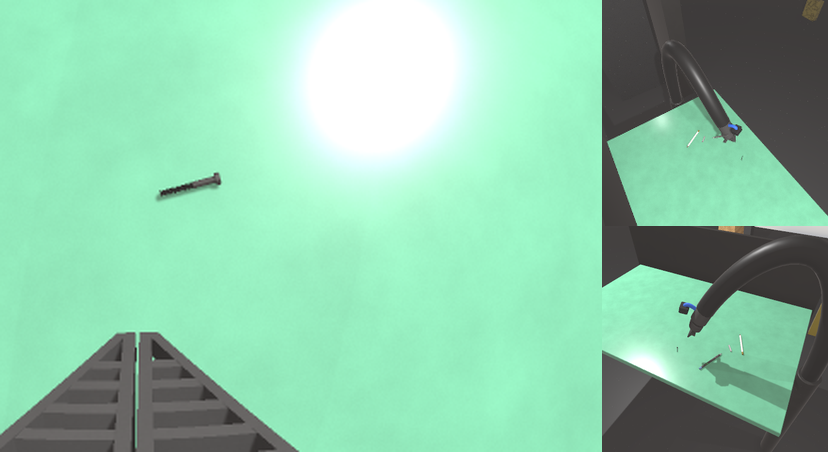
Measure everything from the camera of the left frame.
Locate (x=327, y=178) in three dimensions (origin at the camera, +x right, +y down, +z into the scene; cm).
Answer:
(1.2, -2.0, 23.0)

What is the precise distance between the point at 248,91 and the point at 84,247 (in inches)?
3.90

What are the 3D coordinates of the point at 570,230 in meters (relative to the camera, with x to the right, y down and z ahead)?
(0.141, 0.005, 0.253)

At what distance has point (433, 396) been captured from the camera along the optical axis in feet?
0.74

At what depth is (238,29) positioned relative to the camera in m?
0.23

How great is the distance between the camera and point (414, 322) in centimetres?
22.8

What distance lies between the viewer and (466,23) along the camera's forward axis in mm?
261

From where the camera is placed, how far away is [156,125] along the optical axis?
0.22m

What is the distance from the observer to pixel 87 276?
0.664 feet

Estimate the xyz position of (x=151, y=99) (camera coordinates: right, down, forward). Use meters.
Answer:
(-0.065, -0.055, 0.220)

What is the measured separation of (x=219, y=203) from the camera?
0.717 ft

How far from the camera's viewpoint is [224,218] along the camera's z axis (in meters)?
0.22

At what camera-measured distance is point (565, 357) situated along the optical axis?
9.51 inches
